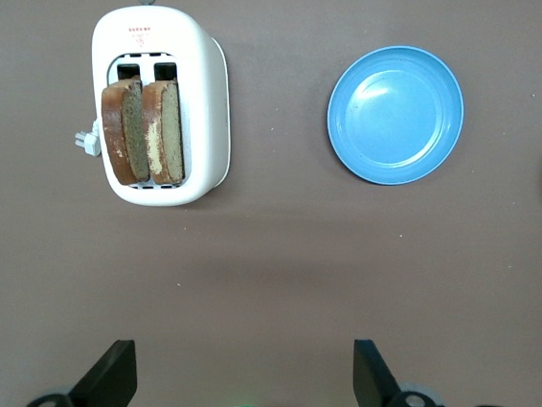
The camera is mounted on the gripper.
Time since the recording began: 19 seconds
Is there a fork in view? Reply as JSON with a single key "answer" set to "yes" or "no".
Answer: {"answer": "no"}
The surface at column 256, row 79: less than 10 inches from camera?
Answer: No
Is the toaster at column 204, row 118 more in the foreground than the blue plate at column 395, row 116?
Answer: Yes
So which is further, the surface at column 422, row 203 or the surface at column 107, row 117? Reply in plain English.
Answer: Of the surface at column 422, row 203 and the surface at column 107, row 117, the more remote from the camera is the surface at column 422, row 203.
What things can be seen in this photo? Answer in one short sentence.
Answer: There is a white toaster with two slices of bread, a plug, a blue plate and two dark gripper fingers.
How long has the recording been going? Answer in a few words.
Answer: 19 seconds
How far does the camera sit from the surface at column 509, row 161? Reply in plain English.
Answer: The surface at column 509, row 161 is at a depth of 22.7 inches.
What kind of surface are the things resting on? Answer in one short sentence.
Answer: They are on a plain, flat, brownish-grey surface.
